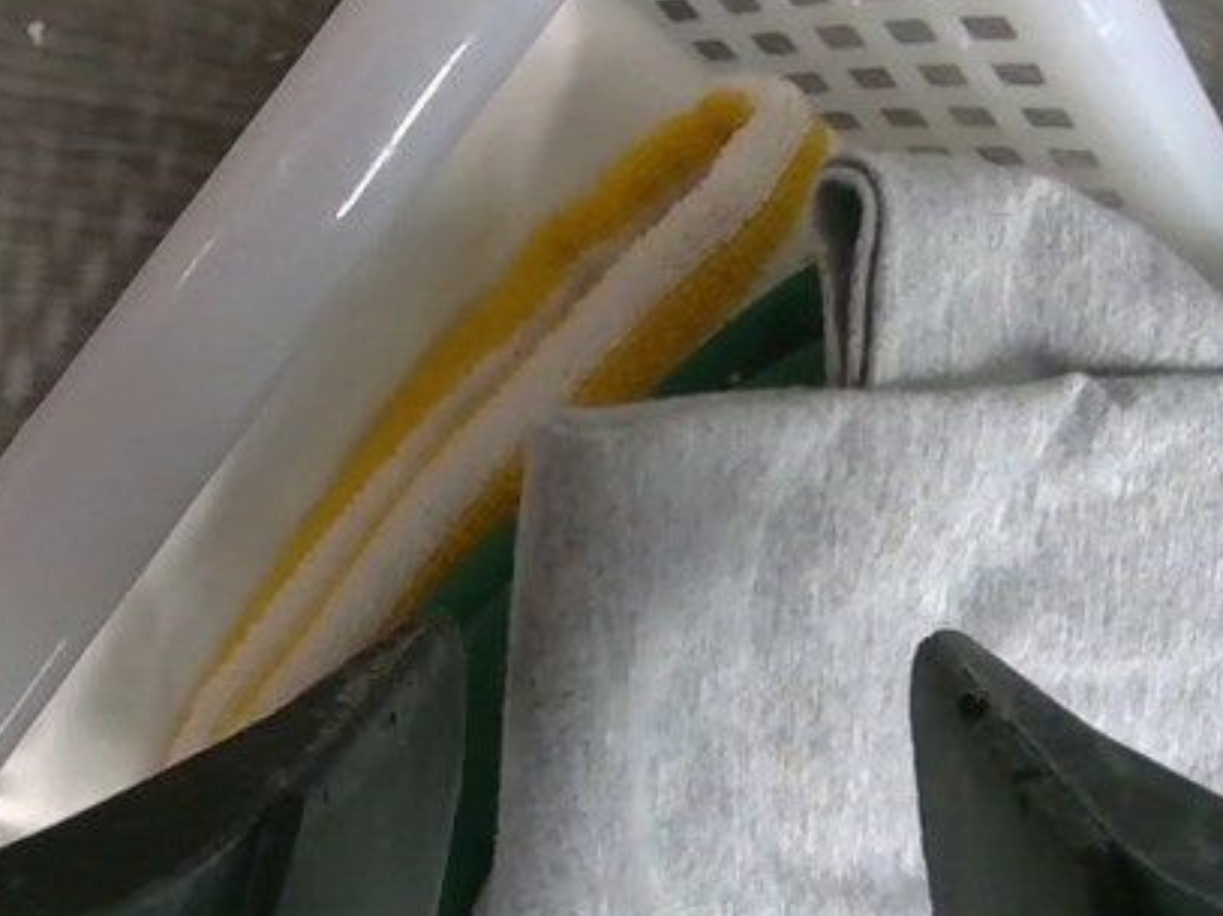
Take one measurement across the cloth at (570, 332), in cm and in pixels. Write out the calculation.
True span ~ 14.1 cm
Opposite edges: (205, 674), (806, 112)
Apparent span = sqrt((806 - 205)**2 + (674 - 112)**2) = 823 px
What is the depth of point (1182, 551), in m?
0.200
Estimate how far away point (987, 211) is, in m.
0.172
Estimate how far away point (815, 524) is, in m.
0.168
